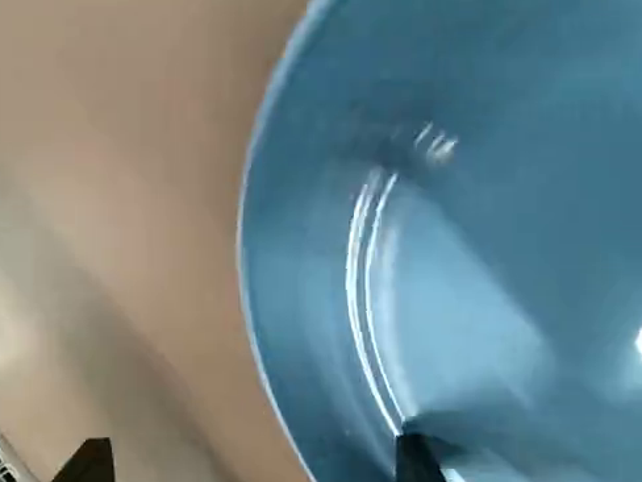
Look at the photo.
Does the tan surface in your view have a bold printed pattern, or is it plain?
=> The tan surface is plain, with only soft patches of light and shadow on it.
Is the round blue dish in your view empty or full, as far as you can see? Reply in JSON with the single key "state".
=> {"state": "empty"}
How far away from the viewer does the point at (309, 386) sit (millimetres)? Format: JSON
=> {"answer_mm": 137}
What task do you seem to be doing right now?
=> I seem to be moving my gripper in close to a round blue dish, perhaps to pick it up or put something in it.
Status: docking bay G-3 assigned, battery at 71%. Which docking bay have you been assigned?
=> I have been assigned docking bay G-3.
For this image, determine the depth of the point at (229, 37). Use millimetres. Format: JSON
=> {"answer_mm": 124}
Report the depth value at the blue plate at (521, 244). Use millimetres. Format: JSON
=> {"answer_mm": 105}
